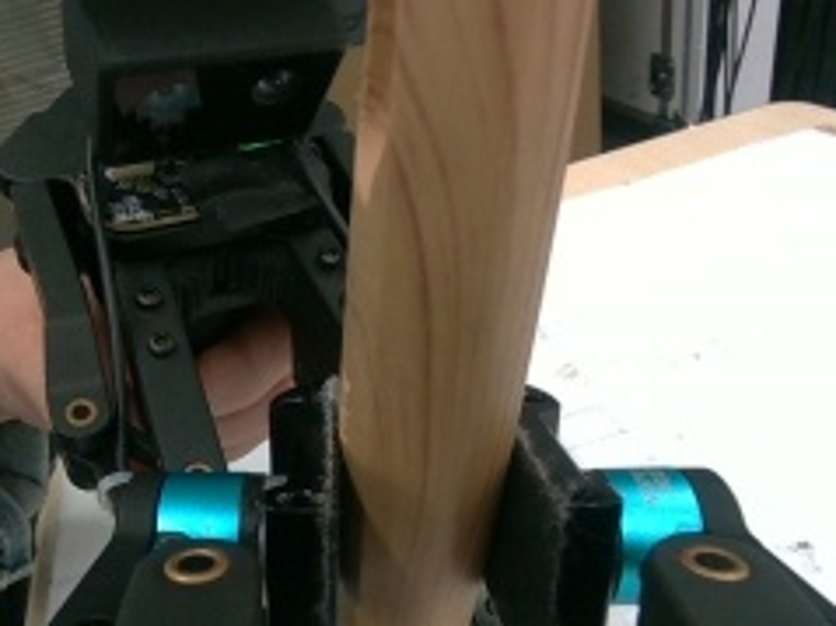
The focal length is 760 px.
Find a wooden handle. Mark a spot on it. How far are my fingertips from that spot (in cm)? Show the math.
Where the fingertips would meet: at (389, 458), depth ≈ 11.2 cm
Wooden handle: at (470, 57), depth ≈ 6.3 cm
Ahead = object depth - fingertip depth = 6.3 - 11.2 = -4.9 cm
Right of the fingertips ≈ 0.3 cm
Down from the fingertips ≈ -3.6 cm
Total distance = √(ahead² + right² + down²) = √((-4.9)² + 0.3² + (-3.6)²) = 6.1 cm
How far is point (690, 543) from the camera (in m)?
0.072
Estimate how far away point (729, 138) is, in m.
0.545
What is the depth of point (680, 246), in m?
0.414
